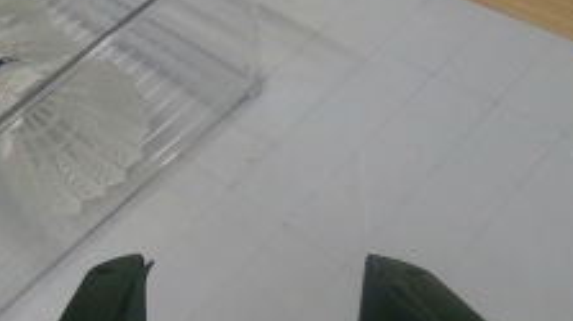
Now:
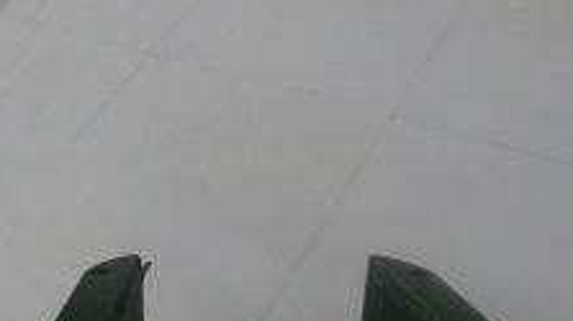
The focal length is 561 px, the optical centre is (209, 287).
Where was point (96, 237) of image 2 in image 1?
out of view
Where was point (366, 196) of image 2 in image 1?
out of view
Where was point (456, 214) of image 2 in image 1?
out of view
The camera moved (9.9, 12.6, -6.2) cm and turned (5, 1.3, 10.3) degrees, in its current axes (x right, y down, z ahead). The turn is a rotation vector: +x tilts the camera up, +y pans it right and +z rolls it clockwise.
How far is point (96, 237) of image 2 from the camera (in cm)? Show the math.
Same point in image 1: out of view, so can't triangulate
Estimated depth ≈ 21.6 cm
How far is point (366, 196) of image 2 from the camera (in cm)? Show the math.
Same point in image 1: out of view, so can't triangulate
Estimated depth ≈ 19.8 cm
